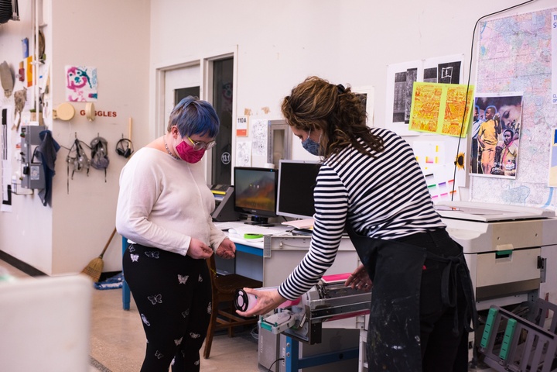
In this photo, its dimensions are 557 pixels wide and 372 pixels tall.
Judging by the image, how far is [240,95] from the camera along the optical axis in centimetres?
448

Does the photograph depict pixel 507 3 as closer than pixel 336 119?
No

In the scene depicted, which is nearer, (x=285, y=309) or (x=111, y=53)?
(x=285, y=309)

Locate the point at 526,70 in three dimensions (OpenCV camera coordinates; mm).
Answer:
(1153, -538, 2686)

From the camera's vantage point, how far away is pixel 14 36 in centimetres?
608

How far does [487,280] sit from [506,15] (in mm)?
1334

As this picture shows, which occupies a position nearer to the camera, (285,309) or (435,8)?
(285,309)

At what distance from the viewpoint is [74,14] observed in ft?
17.0

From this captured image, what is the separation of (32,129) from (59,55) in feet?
2.27

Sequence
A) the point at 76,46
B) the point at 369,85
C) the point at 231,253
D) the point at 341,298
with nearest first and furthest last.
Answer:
the point at 341,298 → the point at 231,253 → the point at 369,85 → the point at 76,46

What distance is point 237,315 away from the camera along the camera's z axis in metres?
4.00

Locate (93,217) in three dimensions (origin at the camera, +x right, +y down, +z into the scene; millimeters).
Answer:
(-1730, 293, 5395)

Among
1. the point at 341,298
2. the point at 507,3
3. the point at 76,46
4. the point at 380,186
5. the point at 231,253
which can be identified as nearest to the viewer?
the point at 380,186

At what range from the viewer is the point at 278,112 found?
413 centimetres

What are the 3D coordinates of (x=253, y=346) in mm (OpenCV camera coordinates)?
(-165, 1046, 3783)

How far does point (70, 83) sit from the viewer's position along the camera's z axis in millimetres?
5168

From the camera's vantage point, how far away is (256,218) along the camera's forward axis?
4.04 m

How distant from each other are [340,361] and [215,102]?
8.84 feet

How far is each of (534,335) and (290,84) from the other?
246 centimetres

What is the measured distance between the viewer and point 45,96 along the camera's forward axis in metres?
5.25

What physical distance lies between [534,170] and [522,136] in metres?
0.17

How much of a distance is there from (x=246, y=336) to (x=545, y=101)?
7.98 feet

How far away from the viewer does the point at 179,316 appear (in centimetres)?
200
